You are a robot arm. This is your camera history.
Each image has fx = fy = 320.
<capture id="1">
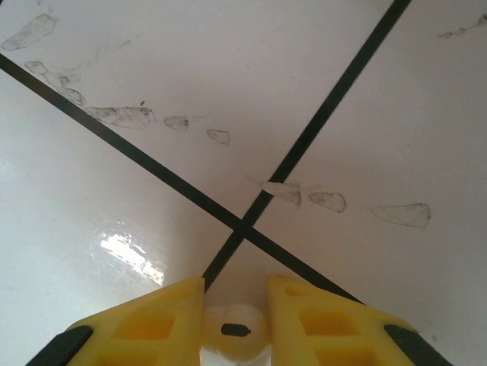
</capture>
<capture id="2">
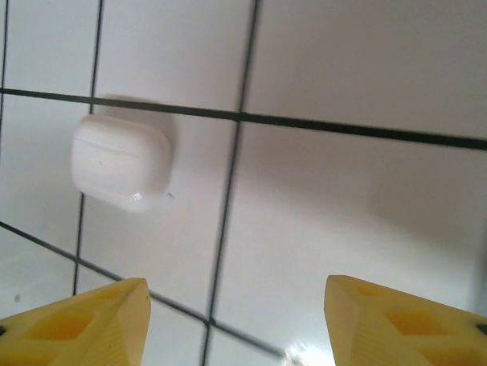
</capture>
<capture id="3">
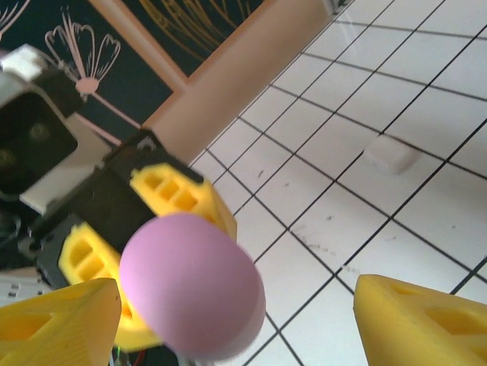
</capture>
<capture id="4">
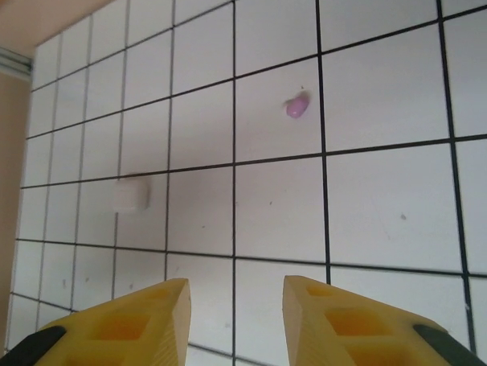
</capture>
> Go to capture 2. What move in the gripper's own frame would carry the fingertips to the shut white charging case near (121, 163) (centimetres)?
Approximately 5.7 centimetres to the left, 0.7 centimetres up and 7.8 centimetres forward.
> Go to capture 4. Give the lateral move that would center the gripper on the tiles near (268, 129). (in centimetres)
It comes to 3.8 centimetres to the right.
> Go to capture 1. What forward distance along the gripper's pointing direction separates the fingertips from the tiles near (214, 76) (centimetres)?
2.5 centimetres from the fingertips.
